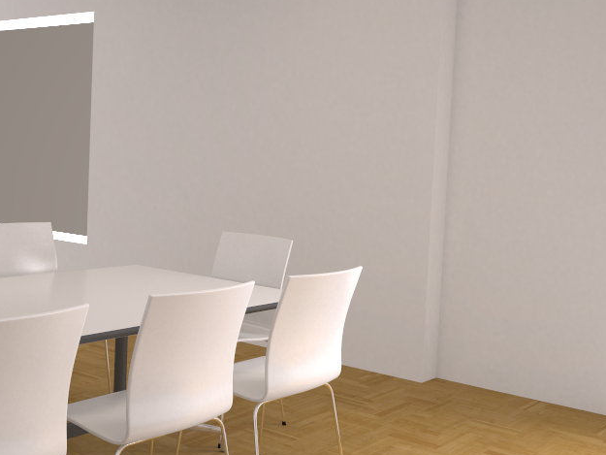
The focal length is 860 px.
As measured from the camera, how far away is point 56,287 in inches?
149

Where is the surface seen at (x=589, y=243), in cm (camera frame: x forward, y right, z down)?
(482, 159, 8)

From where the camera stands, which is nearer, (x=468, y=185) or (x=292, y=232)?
(x=468, y=185)

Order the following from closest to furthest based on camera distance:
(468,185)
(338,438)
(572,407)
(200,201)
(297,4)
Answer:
(338,438) < (572,407) < (468,185) < (297,4) < (200,201)

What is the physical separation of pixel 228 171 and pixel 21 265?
6.64 feet

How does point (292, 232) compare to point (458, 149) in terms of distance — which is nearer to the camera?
point (458, 149)

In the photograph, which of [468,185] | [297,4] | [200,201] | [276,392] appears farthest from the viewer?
[200,201]

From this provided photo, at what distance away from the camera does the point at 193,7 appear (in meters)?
6.33

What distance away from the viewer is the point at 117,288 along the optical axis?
384 centimetres

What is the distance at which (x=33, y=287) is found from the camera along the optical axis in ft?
12.3

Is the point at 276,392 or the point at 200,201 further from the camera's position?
the point at 200,201

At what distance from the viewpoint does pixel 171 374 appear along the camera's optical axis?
270cm

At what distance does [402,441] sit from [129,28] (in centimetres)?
411

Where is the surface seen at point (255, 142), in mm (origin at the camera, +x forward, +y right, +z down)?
(6016, -334, -600)

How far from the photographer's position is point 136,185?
6778 mm

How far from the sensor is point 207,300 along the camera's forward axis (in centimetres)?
269

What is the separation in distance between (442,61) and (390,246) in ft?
3.86

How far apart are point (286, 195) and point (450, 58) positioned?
144 centimetres

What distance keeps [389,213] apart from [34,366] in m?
3.40

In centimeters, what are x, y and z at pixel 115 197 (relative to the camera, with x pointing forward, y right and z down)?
(693, -152, -24)

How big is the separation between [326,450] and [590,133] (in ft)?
7.49

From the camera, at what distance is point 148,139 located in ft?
21.9

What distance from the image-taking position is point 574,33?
4815mm
